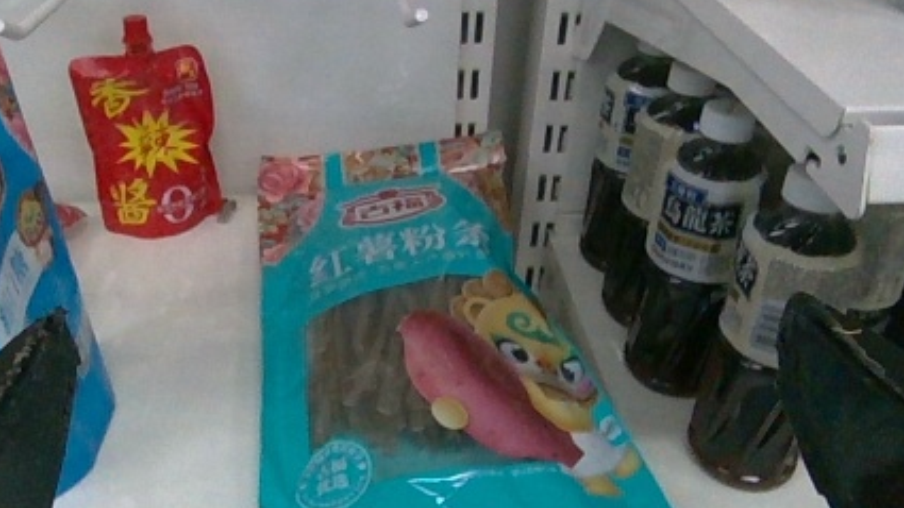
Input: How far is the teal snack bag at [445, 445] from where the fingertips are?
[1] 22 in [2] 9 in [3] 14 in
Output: 3
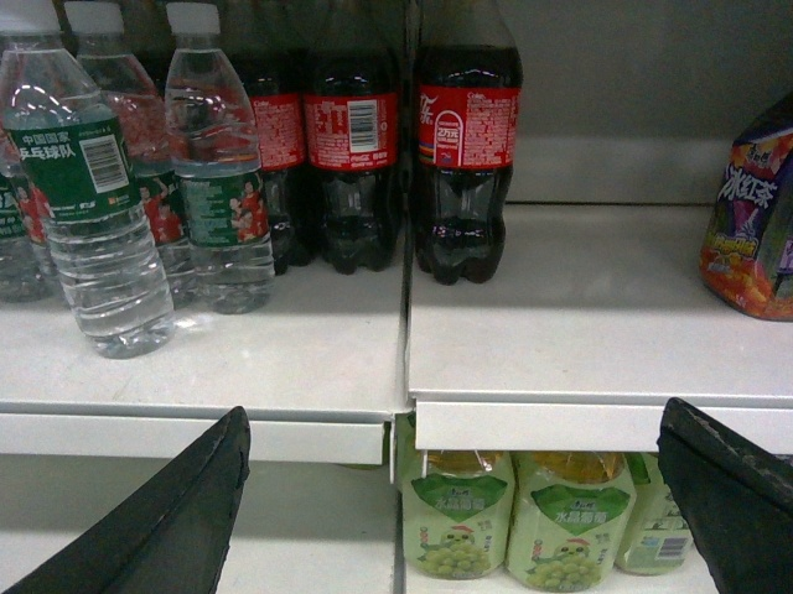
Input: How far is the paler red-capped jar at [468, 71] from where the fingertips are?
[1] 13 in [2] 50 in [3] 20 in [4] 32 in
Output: 1
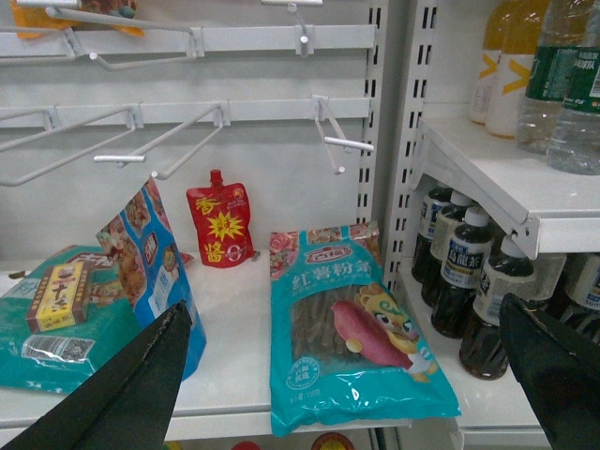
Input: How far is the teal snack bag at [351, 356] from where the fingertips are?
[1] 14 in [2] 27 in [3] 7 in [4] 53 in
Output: 1
